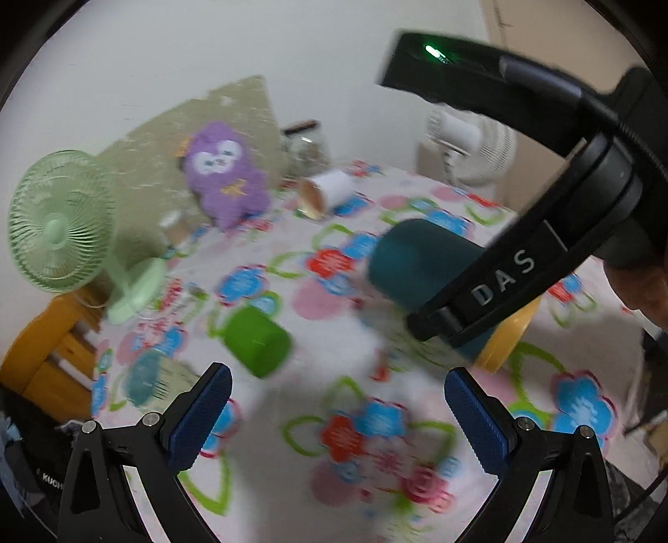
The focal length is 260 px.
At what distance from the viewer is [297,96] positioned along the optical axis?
47.4 centimetres

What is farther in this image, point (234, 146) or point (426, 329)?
point (234, 146)

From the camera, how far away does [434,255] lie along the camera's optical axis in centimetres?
13.8

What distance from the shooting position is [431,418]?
16.7 cm

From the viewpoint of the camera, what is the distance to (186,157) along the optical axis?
387 mm

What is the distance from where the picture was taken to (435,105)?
2.276ft

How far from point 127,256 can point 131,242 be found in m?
0.04

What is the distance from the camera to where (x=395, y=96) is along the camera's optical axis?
603 millimetres

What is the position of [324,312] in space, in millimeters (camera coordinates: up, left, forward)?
(-22, 12, 264)

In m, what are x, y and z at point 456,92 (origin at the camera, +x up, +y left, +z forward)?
(0.063, -0.038, 0.056)

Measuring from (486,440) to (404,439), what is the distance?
11.1 centimetres

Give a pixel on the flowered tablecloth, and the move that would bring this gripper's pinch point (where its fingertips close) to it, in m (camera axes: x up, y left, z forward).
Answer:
(368, 417), offset (-0.063, -0.025, 0.049)

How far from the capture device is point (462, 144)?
1.971ft

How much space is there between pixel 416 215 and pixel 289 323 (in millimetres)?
239

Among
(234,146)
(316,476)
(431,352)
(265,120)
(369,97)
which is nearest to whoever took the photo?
(316,476)

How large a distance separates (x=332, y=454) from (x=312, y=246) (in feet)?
0.87

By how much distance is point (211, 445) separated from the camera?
0.18 meters

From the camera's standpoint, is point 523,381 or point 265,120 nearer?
point 523,381
